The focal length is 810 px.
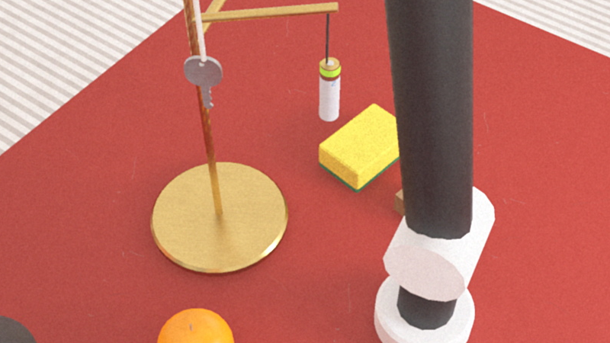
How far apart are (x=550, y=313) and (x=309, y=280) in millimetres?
252

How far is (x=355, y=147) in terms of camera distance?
0.935 metres

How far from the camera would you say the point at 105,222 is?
0.915m

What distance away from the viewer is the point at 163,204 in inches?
35.95

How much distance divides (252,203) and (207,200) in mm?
51

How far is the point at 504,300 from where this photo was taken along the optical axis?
2.783 feet

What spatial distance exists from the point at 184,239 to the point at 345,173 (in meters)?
0.197

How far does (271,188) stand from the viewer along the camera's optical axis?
3.041 feet

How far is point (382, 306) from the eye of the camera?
80.5 cm

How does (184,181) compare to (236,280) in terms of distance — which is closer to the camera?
(236,280)

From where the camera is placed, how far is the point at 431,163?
607 millimetres

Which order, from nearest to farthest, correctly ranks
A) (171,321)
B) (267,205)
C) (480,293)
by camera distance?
(171,321) < (480,293) < (267,205)

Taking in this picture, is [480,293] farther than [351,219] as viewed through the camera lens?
No

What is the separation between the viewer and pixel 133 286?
862mm

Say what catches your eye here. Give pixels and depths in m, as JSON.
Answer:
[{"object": "sponge", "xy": [361, 149], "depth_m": 0.934}, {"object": "key", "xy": [203, 75], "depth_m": 0.589}, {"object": "battery", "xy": [329, 88], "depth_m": 0.728}]

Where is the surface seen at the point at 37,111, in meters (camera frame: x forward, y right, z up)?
(2.185, -0.718, 0.161)

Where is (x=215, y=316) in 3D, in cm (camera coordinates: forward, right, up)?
(77.4, -8.6, -13.9)

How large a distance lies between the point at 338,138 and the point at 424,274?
0.943ft
